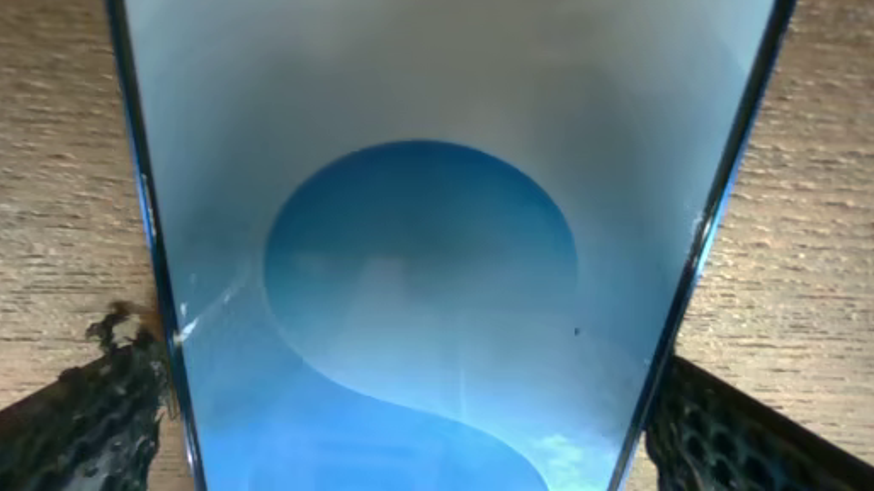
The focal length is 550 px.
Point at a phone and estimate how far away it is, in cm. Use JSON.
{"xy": [448, 67], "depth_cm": 6.7}
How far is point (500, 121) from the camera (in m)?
0.07
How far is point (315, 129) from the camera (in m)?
0.07
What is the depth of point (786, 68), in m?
0.07
